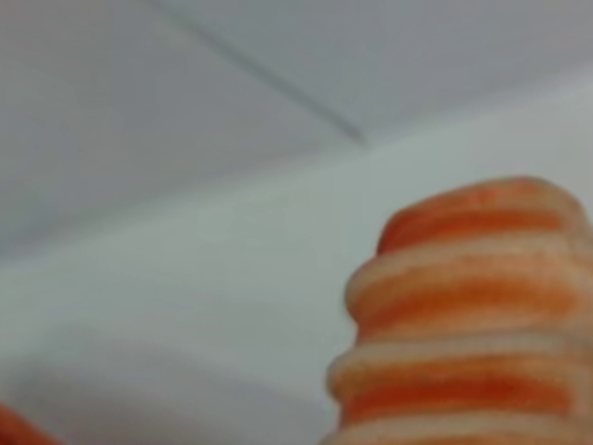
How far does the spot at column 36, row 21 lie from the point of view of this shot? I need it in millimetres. 357 mm
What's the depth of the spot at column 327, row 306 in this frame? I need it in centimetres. 37.4 cm
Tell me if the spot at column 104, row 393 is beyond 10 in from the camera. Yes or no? yes
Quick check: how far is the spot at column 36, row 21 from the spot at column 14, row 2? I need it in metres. 0.010 m
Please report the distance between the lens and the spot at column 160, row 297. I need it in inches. 17.6 in
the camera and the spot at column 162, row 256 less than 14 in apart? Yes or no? no
